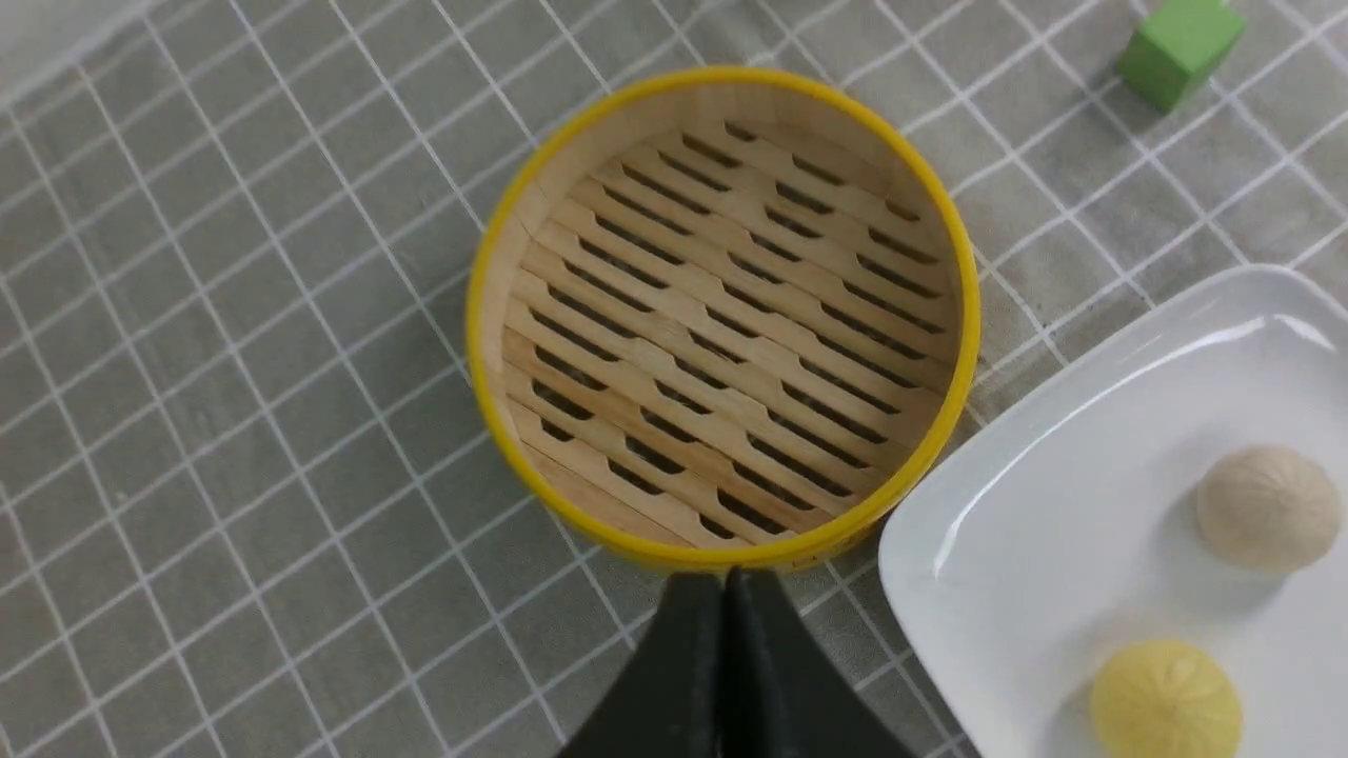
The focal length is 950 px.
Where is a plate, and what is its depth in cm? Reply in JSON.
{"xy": [1032, 485], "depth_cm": 42.0}
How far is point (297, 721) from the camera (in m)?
0.445
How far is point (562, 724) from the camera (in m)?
0.428
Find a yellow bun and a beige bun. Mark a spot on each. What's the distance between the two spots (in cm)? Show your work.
Yellow bun: pixel (1166, 702), depth ≈ 36.1 cm
Beige bun: pixel (1269, 509), depth ≈ 37.2 cm
Gap across the image ≈ 8.5 cm
Depth gap = 37.2 - 36.1 = 1.1 cm
Total distance = √(gap across the image² + depth gap²) = √(8.5² + 1.1²) = 8.6 cm
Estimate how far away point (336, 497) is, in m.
0.468
